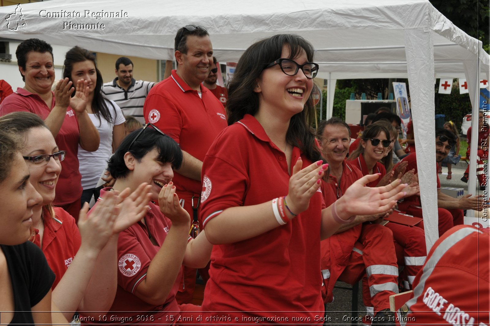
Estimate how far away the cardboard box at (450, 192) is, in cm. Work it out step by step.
Edges: (441, 191), (463, 193)
True size: about 27.7 cm
Size in pixels = sqrt((463 - 441)^2 + (193 - 191)^2) = 22 px
Focal length: about 450 px
Distance = focal length * true size / size in pixels = 450 * 27.7 / 22 = 566.6 cm
